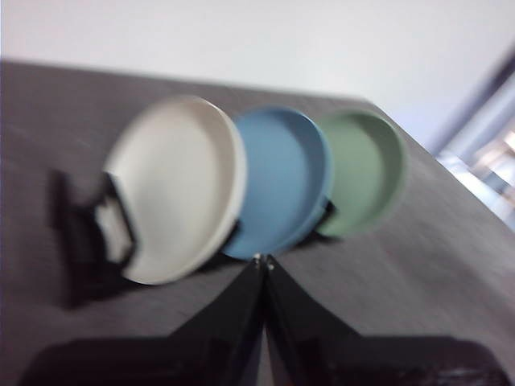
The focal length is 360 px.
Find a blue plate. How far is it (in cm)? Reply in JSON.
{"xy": [288, 153], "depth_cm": 45.3}
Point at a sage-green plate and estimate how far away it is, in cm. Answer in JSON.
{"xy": [365, 144], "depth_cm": 54.1}
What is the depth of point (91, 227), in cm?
40.6
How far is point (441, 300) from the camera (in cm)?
58.2
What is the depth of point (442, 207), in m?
0.816
